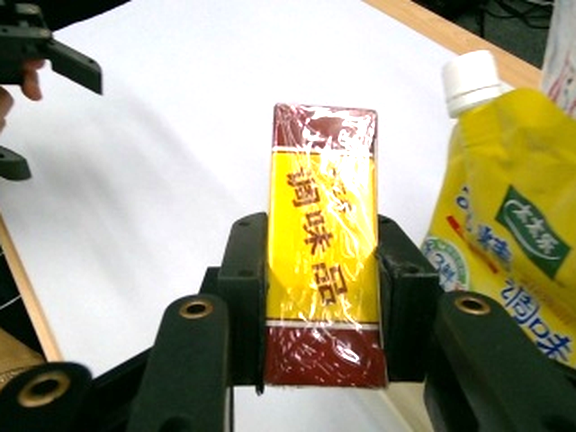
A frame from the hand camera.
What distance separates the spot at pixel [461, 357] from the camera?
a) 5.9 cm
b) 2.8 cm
a
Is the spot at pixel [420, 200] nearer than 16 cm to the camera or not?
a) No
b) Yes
a
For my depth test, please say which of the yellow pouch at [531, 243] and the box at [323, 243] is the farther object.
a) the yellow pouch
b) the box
a
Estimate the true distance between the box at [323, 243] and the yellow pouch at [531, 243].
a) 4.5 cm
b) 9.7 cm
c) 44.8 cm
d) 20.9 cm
b
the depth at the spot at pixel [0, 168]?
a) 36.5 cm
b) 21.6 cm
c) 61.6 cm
b
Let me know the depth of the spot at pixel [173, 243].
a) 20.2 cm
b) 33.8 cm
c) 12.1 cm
b
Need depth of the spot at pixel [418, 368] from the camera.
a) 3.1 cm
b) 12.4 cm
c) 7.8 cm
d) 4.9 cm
c
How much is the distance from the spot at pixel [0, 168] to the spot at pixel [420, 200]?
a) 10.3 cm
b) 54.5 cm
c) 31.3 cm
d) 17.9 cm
c
